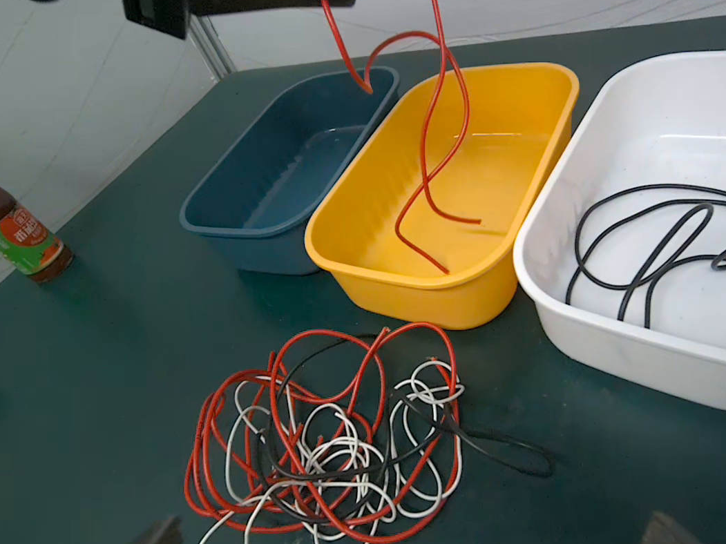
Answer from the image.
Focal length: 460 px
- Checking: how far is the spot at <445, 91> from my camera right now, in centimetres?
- 46.6 centimetres
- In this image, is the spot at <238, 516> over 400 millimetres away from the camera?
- no
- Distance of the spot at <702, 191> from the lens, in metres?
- 0.328 metres
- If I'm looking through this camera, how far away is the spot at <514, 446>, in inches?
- 10.3 inches
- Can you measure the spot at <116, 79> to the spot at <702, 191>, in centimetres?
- 79.4 centimetres
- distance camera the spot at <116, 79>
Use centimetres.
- 75.8 centimetres
